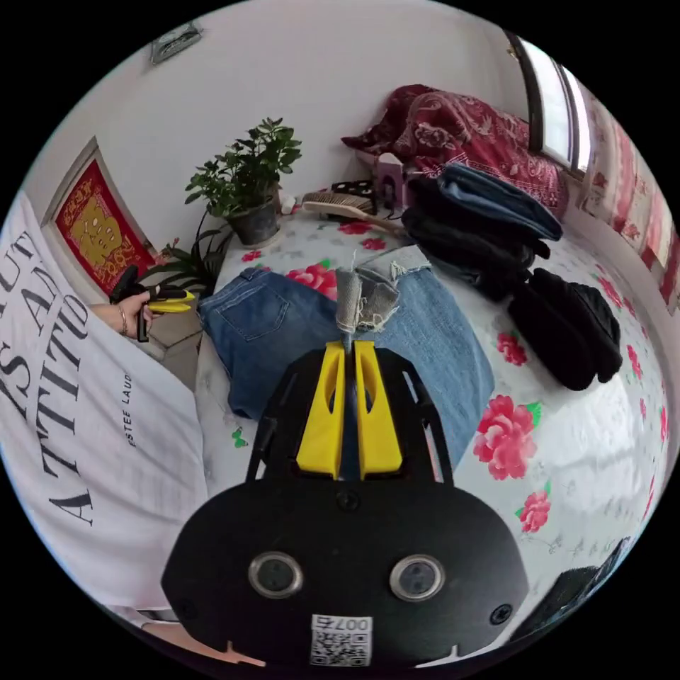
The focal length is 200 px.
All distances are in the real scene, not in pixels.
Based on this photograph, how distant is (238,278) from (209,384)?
0.33 metres

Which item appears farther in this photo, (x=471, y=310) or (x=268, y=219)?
(x=268, y=219)

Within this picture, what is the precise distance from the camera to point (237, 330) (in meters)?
0.44

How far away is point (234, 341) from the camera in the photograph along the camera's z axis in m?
0.42

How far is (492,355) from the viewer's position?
343 mm

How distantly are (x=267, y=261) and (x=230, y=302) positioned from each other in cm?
25.2

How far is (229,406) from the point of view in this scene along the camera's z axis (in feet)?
1.15

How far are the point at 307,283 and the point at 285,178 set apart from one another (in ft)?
2.74

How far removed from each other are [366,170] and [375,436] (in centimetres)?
131.4

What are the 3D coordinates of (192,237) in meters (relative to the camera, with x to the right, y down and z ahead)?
(-0.949, -0.698, 0.935)

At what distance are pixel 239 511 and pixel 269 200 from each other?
861 millimetres

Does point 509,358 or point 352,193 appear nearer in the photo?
point 509,358

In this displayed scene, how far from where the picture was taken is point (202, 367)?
44.1 cm

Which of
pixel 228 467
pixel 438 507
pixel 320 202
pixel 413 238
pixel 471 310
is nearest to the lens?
pixel 438 507

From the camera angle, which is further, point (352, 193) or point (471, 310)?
point (352, 193)

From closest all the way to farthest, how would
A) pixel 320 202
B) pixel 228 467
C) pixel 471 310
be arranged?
pixel 228 467
pixel 471 310
pixel 320 202

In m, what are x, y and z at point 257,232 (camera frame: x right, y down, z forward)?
(-0.332, -0.453, 0.667)

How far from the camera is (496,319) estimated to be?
0.39 m

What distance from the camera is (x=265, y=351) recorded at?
0.40 m

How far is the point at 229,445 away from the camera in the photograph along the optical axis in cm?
32.3

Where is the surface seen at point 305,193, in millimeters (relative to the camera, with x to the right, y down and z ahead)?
(-208, -891, 933)

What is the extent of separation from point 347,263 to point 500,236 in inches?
17.06

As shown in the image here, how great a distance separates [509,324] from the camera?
0.37 meters
